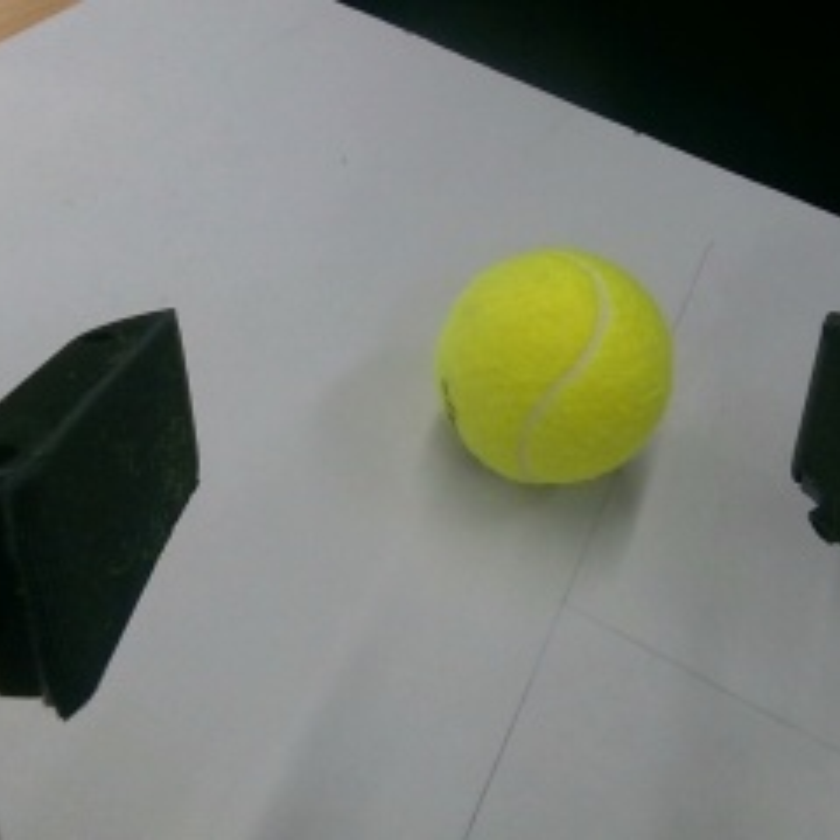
**Question:** For a 9.6 centimetres opening, is the tennis ball narrow enough? Write 1 for yes and 0 for no.
**Answer:** 1

